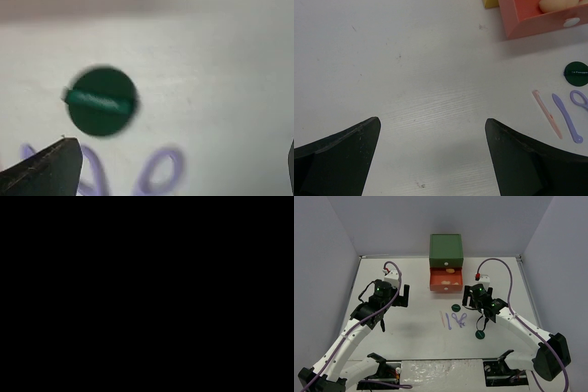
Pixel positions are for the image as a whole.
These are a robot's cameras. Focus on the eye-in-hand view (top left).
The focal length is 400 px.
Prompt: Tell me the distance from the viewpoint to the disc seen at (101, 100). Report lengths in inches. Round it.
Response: Maybe 11 in.

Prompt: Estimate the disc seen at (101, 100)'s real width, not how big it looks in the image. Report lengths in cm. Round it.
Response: 5 cm, roughly.

